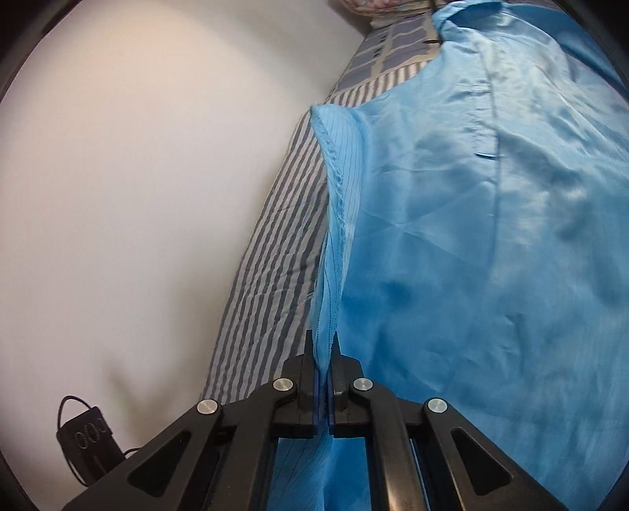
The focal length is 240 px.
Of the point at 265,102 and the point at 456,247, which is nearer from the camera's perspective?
the point at 456,247

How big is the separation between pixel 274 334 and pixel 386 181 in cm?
20.5

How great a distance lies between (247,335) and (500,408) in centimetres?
29.4

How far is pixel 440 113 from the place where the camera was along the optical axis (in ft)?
0.688

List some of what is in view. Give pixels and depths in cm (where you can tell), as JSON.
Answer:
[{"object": "cable", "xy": [59, 412]}, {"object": "striped bed", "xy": [275, 236], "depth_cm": 35.3}]

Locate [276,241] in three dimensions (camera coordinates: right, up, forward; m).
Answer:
(-0.057, 0.038, 0.344)

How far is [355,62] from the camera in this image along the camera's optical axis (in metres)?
0.531

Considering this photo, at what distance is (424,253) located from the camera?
0.169m

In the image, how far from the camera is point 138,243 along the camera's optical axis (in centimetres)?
28.4

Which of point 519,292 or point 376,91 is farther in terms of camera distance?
point 376,91

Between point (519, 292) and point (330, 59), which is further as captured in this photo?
point (330, 59)

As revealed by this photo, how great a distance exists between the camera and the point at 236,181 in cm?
39.8

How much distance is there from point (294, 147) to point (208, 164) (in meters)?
0.182

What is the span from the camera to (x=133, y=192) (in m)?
0.271

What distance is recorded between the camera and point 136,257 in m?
0.282

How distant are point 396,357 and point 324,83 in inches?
28.71

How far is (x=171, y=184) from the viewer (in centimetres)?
31.6

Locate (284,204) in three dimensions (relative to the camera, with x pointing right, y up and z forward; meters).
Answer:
(-0.051, 0.102, 0.376)
